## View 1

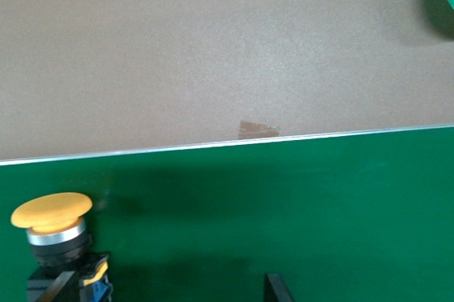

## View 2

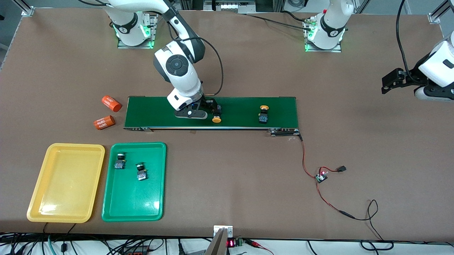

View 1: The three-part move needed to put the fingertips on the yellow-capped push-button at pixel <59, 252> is 6.2 centimeters left, 1.4 centimeters up and 0.7 centimeters forward.
